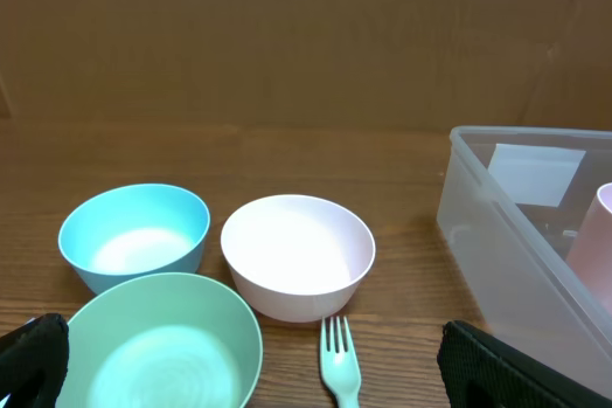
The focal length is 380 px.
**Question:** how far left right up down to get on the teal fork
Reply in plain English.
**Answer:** Centering the claw on the teal fork means moving it 55 mm to the right and 134 mm down.

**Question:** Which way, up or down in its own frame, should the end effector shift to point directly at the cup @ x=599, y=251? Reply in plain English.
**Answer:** In the gripper's own frame, pointing straight at the cup @ x=599, y=251 requires the gripper to move down.

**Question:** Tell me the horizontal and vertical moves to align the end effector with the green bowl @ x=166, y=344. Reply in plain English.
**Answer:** The horizontal and vertical correction to target the green bowl @ x=166, y=344 is 62 mm to the left and 134 mm down.

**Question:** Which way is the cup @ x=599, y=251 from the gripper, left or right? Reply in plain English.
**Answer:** The cup @ x=599, y=251 is positioned to the gripper's right.

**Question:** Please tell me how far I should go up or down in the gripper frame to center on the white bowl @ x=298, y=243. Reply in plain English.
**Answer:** For the arm to point straight at the white bowl @ x=298, y=243, its up/down shift in the tool frame is 116 mm down.

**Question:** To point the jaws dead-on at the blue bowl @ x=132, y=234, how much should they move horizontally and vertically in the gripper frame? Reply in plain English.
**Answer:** In the gripper's own frame, pointing the fingers straight at the blue bowl @ x=132, y=234 calls for a shift of 118 mm to the left and 116 mm down.

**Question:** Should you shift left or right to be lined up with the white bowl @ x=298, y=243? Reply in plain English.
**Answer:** In this image, the white bowl @ x=298, y=243 sits on the gripper's right.

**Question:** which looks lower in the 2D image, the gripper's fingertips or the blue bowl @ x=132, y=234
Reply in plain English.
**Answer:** In the 2D image, the gripper's fingertips appear lower than the blue bowl @ x=132, y=234.

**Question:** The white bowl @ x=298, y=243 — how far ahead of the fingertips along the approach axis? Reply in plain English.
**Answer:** Along where the gripper points, the separation between its tips and the white bowl @ x=298, y=243 is 221 mm.

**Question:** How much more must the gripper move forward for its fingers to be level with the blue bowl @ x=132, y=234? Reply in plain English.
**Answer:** In the pointing direction, the distance still to close between the jaws and the blue bowl @ x=132, y=234 is 237 mm.

